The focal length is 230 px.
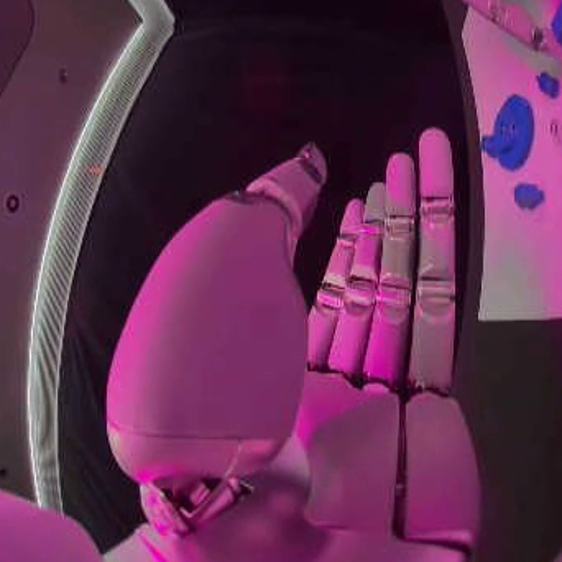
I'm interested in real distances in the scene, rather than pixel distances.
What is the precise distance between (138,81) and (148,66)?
0.15 meters

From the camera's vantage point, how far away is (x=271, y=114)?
0.78 m

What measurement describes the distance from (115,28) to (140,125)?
31.30 inches

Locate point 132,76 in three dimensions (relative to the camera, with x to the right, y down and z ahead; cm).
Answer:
(-107.9, -111.9, 107.7)

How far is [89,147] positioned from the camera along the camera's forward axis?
937 mm

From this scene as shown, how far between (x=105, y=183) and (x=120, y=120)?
14.65 inches

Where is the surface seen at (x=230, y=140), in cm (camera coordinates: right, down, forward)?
(-20.6, -45.2, 81.0)

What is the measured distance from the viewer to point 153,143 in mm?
950

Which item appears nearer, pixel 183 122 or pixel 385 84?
pixel 385 84

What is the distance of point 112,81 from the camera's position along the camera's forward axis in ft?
3.20

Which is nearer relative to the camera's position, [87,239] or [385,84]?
[385,84]

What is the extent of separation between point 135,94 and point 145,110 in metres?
0.29

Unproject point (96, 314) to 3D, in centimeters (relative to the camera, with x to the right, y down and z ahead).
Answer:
(-92.5, 17.1, 89.5)

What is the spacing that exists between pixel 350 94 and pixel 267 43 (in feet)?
1.78

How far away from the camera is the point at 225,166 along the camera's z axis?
2.620 feet

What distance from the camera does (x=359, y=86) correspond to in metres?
0.68

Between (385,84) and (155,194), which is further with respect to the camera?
(155,194)

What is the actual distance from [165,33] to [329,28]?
58.42 inches

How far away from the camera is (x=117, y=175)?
1.00 m

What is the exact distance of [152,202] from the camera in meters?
0.88

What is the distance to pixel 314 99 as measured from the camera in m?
0.73
